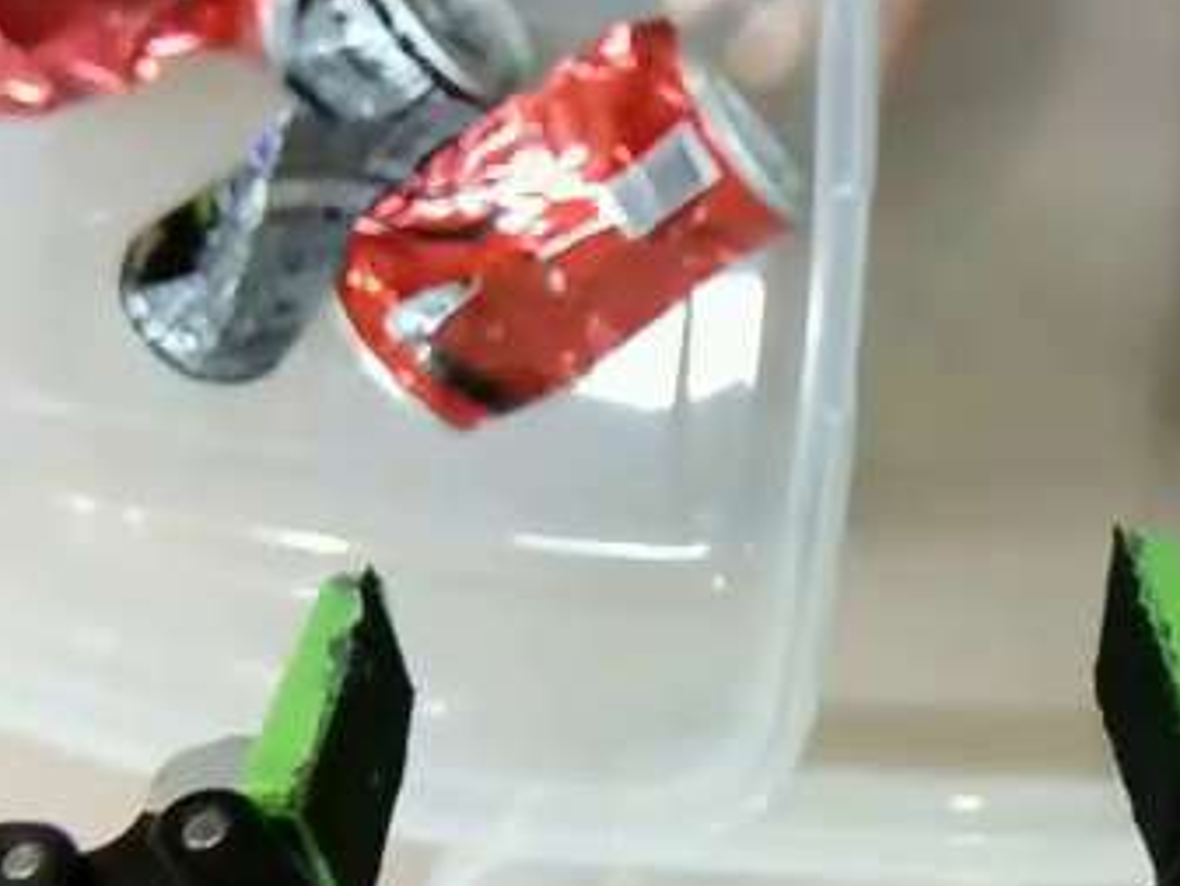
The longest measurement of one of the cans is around 9.3 cm.
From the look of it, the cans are 25.5 cm from the camera.
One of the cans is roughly 5.5 cm across.
